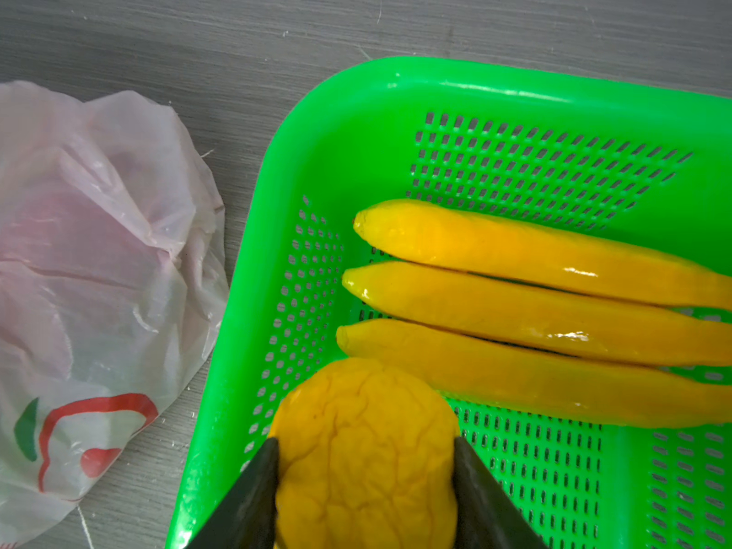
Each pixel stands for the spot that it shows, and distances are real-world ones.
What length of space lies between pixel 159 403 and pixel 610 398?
0.822ft

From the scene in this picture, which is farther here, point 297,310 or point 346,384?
point 297,310

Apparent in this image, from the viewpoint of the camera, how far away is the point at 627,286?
16.8 centimetres

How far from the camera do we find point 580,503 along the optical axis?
19.2 cm

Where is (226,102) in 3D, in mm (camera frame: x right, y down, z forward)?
(-118, -136, 259)

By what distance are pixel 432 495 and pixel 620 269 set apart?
16.4 cm

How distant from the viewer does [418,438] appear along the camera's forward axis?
8.2cm

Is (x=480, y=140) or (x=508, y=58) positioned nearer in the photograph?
(x=480, y=140)

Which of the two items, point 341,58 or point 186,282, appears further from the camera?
point 341,58

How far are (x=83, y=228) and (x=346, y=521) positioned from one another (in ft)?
0.546

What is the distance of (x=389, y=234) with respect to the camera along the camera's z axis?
0.521ft

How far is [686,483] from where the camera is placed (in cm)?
16.7

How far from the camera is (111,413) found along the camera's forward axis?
15.2cm

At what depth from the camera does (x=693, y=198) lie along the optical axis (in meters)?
0.162

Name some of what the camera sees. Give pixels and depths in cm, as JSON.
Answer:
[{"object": "pale pink plastic bag", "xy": [64, 285], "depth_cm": 13.7}, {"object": "green perforated basket", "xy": [373, 95], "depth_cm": 14.6}, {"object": "bumpy orange citrus", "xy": [363, 428], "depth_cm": 8.2}]

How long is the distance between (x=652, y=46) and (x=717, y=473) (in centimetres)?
29.0

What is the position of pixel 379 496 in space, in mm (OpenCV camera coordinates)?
(3, 51, 75)

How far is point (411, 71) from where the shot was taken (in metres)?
0.144
